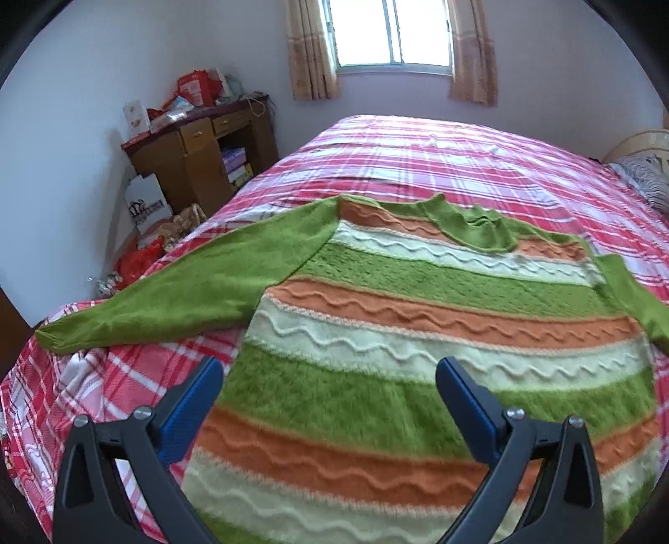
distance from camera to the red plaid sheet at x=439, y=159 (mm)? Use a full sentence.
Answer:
The camera sees the red plaid sheet at x=439, y=159 at a depth of 485 mm.
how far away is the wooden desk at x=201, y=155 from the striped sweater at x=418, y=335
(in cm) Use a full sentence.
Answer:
A string stretched from the striped sweater at x=418, y=335 to the wooden desk at x=201, y=155 would measure 158.8 cm.
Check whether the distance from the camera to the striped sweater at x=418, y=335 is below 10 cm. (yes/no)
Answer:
no
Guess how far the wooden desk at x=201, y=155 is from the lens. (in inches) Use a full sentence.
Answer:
Relative to the camera, the wooden desk at x=201, y=155 sits at a depth of 50.0 in.
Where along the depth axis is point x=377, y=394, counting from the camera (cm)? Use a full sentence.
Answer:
From the viewpoint of this photo, point x=377, y=394 is 15.0 cm away.
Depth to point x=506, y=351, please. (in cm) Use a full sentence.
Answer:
Point x=506, y=351 has a depth from the camera of 15.4 cm.
